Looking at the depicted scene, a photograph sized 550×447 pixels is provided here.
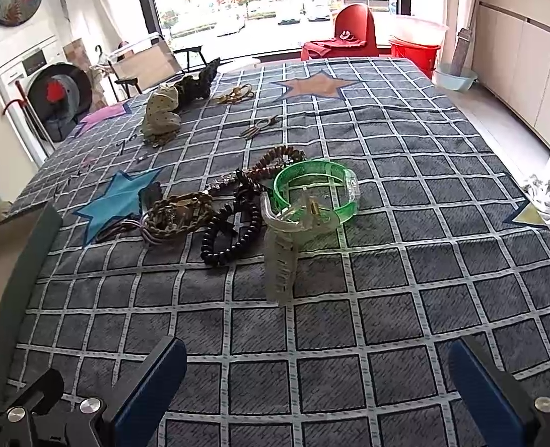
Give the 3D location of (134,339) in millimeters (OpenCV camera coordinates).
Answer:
(-107, 83, 203)

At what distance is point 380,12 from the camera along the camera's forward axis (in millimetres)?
1721

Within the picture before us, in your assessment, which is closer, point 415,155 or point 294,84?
point 415,155

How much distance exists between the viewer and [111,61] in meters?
1.480

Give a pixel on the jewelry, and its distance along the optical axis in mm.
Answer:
(229, 220), 274 mm

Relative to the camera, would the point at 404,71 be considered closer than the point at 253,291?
No

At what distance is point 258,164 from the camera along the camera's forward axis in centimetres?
30.9

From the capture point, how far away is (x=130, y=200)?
328mm

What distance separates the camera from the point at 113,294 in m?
0.237

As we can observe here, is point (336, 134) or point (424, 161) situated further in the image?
point (336, 134)

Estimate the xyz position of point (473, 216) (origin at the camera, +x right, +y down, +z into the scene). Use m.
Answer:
(0.168, -0.009, 0.226)

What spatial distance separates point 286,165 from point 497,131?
1578 millimetres

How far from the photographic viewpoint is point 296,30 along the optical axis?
6.230 feet

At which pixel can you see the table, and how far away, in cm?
(375, 310), 18.7 cm

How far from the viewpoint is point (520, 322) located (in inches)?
5.97

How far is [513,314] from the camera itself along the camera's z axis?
0.157m

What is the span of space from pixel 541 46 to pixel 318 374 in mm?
1737

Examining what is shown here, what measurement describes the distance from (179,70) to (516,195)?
1.945 metres

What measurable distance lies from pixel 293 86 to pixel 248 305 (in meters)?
0.394

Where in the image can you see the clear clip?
(282, 260)
